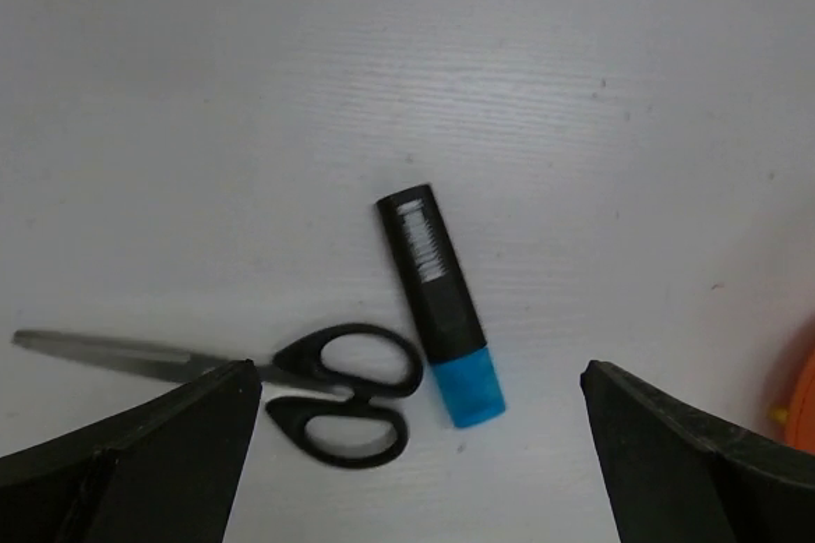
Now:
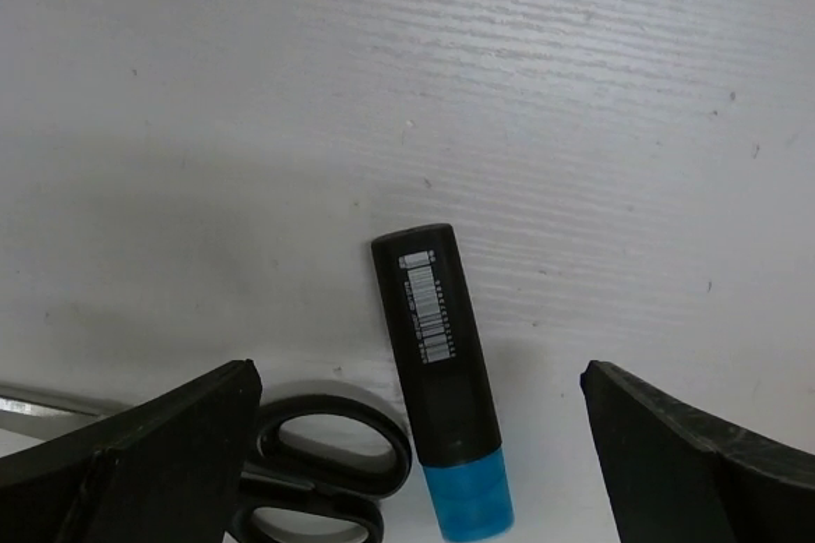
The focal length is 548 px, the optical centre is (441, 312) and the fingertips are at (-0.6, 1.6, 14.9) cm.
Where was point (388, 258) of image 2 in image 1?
[389, 208]
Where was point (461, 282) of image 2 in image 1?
[441, 224]
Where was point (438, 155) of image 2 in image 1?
[415, 139]
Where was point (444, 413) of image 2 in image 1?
[441, 321]
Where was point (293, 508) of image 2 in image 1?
[338, 414]
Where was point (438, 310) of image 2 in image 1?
[429, 241]
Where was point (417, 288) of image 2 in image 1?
[412, 227]
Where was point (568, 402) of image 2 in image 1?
[533, 314]
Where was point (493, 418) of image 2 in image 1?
[477, 322]
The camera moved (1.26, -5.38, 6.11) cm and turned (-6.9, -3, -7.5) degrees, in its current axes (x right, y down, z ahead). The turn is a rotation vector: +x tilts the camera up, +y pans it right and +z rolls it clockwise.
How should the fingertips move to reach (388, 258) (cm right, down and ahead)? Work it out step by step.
In image 1: (389, 208)
Lens distortion: small
With the camera's turn undone = (389, 208) rotated by (6.9, 3, 7.5) degrees = (435, 134)
Disparity in y = 134 − 258 = -124 px
Pixels from centre = 134 − 312 = -178 px
Depth = (focal length × move down − pixels from centre × move ahead) ÷ disparity = (548 × (-5.38) − (-178) × 6.11) ÷ (-124) = (-2948.24 − (-1087.58)) ÷ (-124) = -1860.66 ÷ (-124) = 15.0 cm
Right of the camera = (x − centre x) × depth ÷ focal length = (388 − 441) × 15.0 ÷ 548 = -1.5 cm
Down from the camera = (y − centre y) × depth ÷ focal length = (258 − 312) × 15.0 ÷ 548 = -1.5 cm
Offset = (right, down, depth) − fingertips = (-1.5, -1.5, 15.0) − (-0.6, 1.6, 14.9) = (-0.9, -3.1, 0.1) cm
Would closing now pinch that exact spot? no
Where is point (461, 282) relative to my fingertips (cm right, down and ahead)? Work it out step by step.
In image 1: (441, 224)
Lens distortion: small
With the camera's turn undone = (441, 224) rotated by (6.9, 3, 7.5) degrees = (486, 157)
Disparity in y = 157 − 282 = -125 px
Pixels from centre = 157 − 312 = -155 px
Depth = (focal length × move down − pixels from centre × move ahead) ÷ disparity = (548 × (-5.38) − (-155) × 6.11) ÷ (-125) = (-2948.24 − (-947.05)) ÷ (-125) = -2001.19 ÷ (-125) = 16.0 cm
Right of the camera = (x − centre x) × depth ÷ focal length = (461 − 441) × 16.0 ÷ 548 = 0.6 cm
Down from the camera = (y − centre y) × depth ÷ focal length = (282 − 312) × 16.0 ÷ 548 = -0.9 cm
Offset = (right, down, depth) − fingertips = (0.6, -0.9, 16.0) − (-0.6, 1.6, 14.9) = (1.2, -2.5, 1.1) cm
Would closing now pinch that exact spot? no
